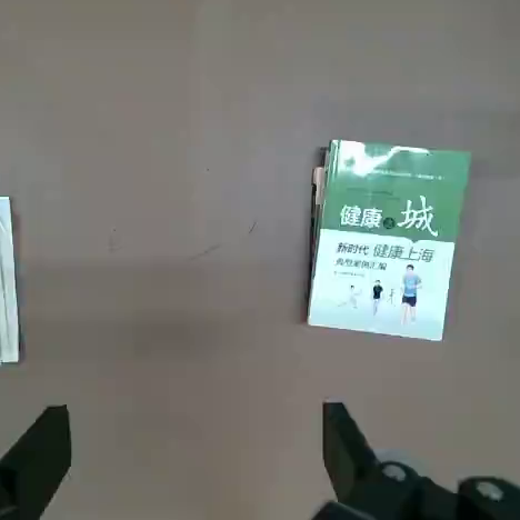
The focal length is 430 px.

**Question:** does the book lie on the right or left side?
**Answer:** right

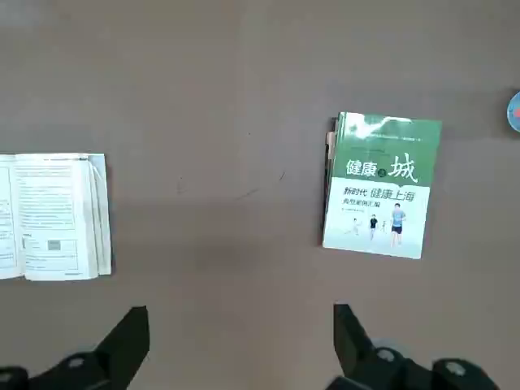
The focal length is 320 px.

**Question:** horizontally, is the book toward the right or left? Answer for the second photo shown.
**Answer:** right

